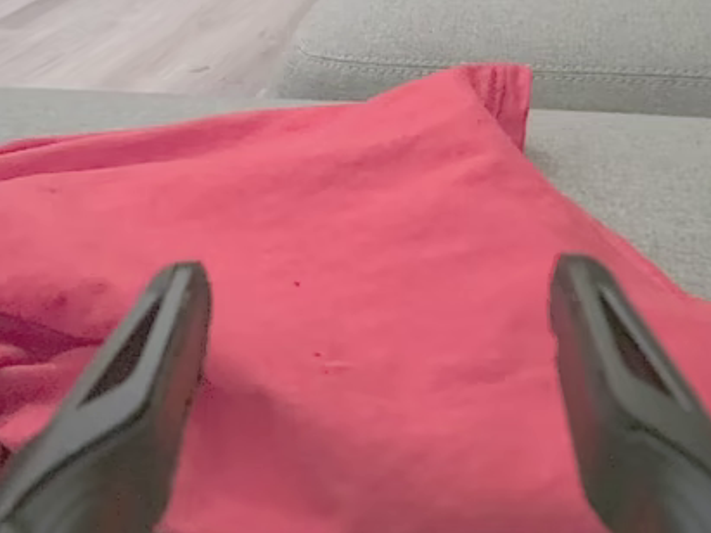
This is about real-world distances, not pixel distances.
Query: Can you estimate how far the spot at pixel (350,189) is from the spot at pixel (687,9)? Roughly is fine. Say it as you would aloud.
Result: forty-one centimetres
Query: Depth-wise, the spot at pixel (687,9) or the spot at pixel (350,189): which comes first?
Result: the spot at pixel (350,189)
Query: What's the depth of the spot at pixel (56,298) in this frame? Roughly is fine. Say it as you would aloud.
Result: twenty-two centimetres
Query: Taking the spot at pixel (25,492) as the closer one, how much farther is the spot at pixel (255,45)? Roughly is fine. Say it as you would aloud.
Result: one hundred fifty-one centimetres
